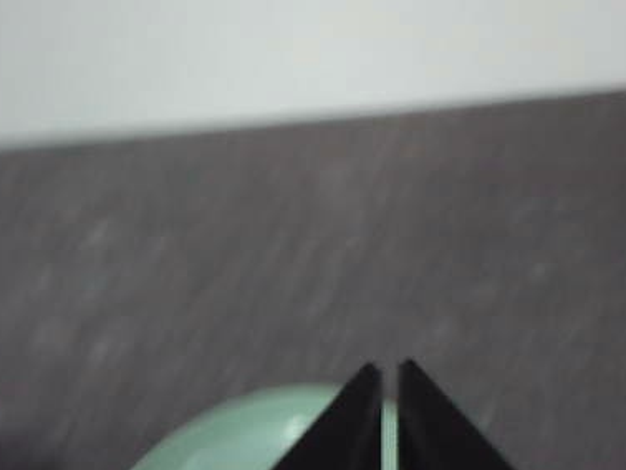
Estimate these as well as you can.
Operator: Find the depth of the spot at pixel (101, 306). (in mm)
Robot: Approximately 629 millimeters
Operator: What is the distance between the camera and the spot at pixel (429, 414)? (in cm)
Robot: Approximately 10.1 centimeters
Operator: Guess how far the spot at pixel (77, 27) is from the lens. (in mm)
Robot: Approximately 828 millimeters
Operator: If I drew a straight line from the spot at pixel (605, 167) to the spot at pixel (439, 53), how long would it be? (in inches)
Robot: Approximately 8.6 inches
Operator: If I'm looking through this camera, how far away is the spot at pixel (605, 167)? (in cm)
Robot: Approximately 61.3 centimeters
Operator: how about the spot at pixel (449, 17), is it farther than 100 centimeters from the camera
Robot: No
